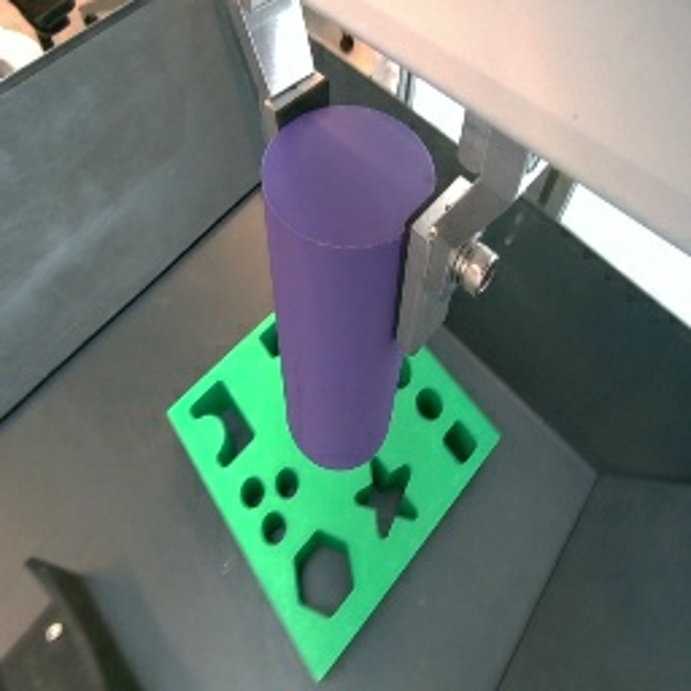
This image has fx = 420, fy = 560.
Question: Estimate how far from the lens point (616,279) is. Report lengths in centimetres.
Answer: 34.6 cm

Question: Distance of point (28,597) from the lens in centimetres?
Answer: 39.2 cm

Question: Do you think point (595,279) or point (306,284) is closer to the camera?
Answer: point (306,284)

Question: Nearer to camera: point (503,487), or point (481,668)?
Answer: point (481,668)

Question: What's the range from the camera to point (311,592) in centimetres?
Answer: 39.1 cm

